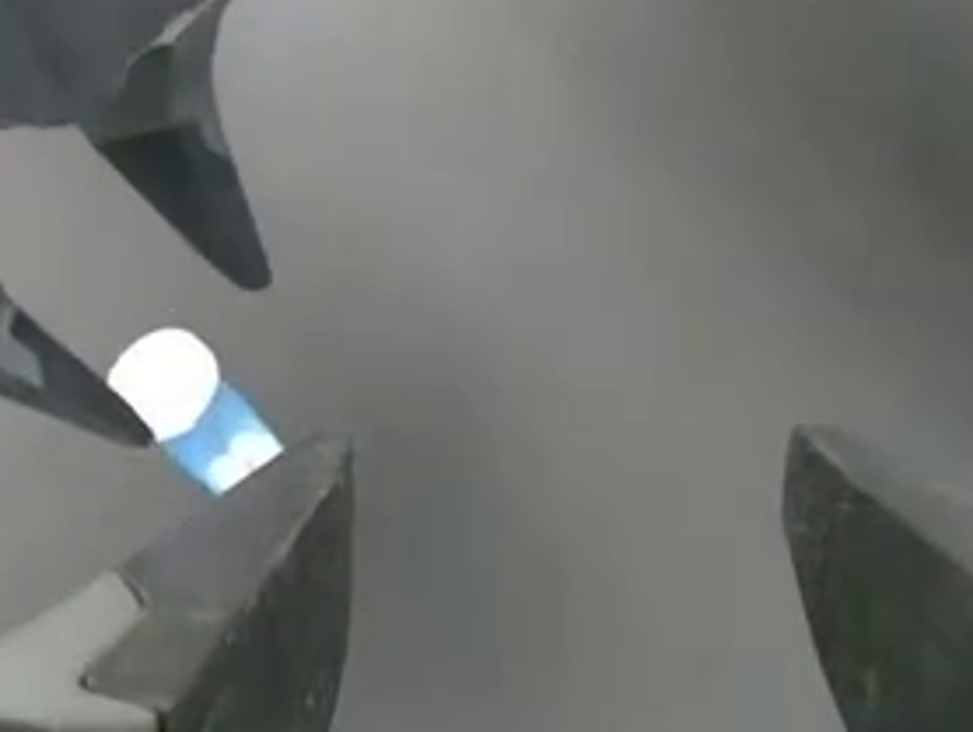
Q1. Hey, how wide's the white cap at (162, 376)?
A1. about 1in

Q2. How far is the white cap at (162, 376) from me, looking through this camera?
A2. about 11in

